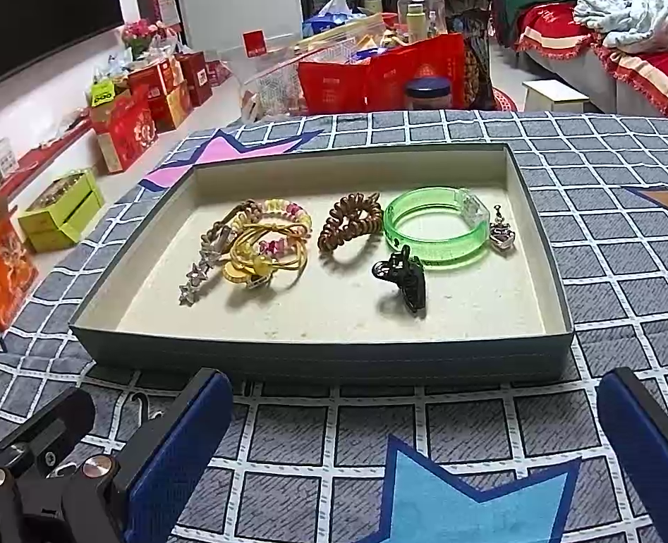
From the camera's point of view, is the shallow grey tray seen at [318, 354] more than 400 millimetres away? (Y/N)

N

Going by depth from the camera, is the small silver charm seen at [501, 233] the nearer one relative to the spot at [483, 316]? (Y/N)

N

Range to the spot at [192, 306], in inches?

It's roughly 11.3 inches from the lens.

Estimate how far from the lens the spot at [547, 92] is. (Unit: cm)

Somewhere near 150.1 centimetres.

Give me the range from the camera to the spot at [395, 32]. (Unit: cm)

Approximately 104.1 centimetres.

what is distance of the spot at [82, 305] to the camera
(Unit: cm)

About 25.5 centimetres from the camera.

